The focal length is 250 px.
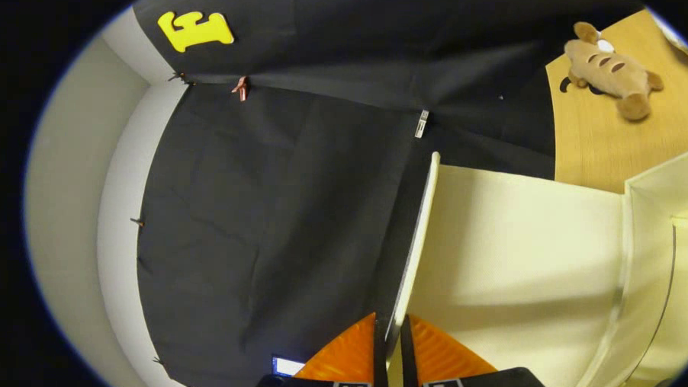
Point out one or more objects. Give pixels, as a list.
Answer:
- storage box lid (414, 249)
- plush toy (609, 71)

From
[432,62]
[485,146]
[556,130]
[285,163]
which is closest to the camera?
[556,130]

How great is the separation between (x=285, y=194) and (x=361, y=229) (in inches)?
11.45

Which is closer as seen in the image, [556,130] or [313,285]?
[556,130]

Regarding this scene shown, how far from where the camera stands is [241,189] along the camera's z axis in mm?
882

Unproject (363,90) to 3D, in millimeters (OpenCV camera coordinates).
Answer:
(52, -414, 806)

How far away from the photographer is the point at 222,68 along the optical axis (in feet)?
2.807

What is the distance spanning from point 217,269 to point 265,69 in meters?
0.885

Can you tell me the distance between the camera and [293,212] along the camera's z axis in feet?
2.705

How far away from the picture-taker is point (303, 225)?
2.657 ft

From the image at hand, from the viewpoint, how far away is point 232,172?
35.53 inches

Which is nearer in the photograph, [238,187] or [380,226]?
[380,226]

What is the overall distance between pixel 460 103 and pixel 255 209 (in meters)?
0.805

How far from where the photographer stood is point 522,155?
68.7 centimetres

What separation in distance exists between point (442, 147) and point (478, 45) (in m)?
0.402

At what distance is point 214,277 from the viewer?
844mm

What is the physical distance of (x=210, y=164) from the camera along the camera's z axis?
3.058 feet

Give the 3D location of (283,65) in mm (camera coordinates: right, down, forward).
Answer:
(-246, -536, 793)
